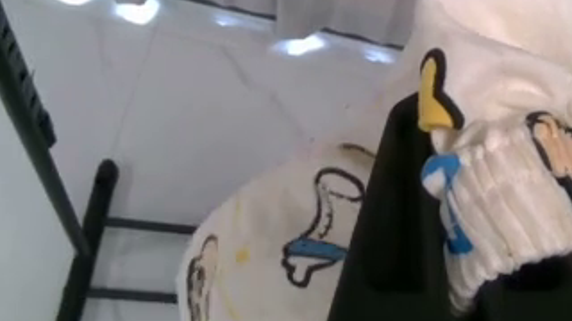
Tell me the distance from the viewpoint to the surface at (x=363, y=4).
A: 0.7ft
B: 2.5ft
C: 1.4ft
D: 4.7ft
D
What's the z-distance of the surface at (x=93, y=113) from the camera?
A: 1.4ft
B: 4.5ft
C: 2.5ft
B
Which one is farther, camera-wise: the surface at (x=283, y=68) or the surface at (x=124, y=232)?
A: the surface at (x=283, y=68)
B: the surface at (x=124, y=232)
A
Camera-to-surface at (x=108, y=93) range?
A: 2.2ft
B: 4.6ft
B
